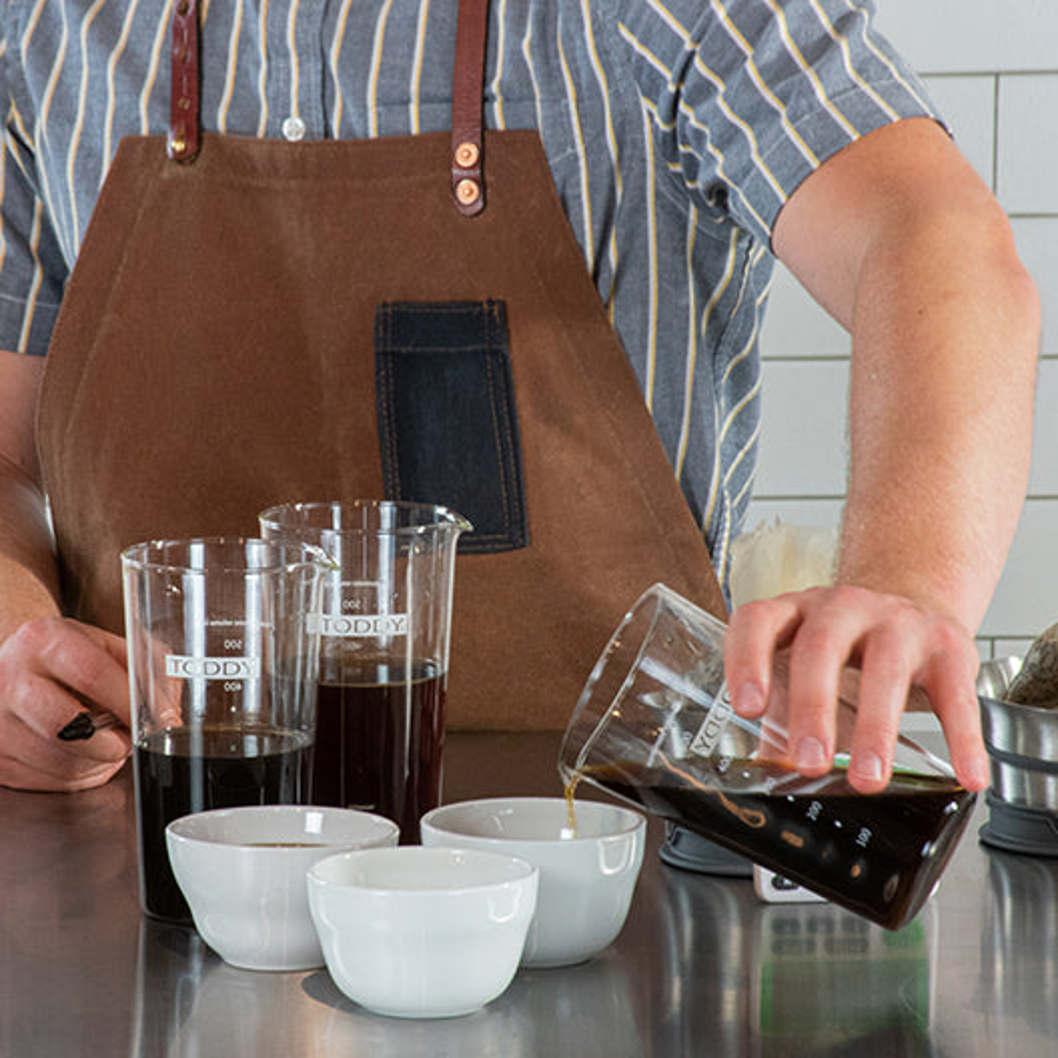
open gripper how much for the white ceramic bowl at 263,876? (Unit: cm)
8.8 cm
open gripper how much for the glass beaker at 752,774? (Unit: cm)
9.0 cm
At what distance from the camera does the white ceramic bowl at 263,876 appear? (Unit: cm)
101.9 cm
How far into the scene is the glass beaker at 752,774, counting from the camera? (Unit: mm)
1026 mm
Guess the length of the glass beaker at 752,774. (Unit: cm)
16.8 cm
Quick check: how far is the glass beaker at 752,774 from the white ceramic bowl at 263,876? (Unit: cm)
20.8 cm
